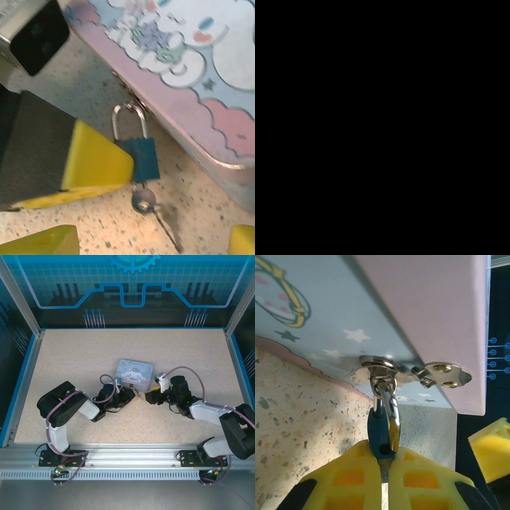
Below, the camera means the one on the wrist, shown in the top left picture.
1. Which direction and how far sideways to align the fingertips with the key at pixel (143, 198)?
Left: 0.5 cm.
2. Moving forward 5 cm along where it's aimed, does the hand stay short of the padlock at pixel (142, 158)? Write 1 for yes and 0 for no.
1
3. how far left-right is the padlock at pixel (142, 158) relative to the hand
Left: 0.5 cm.
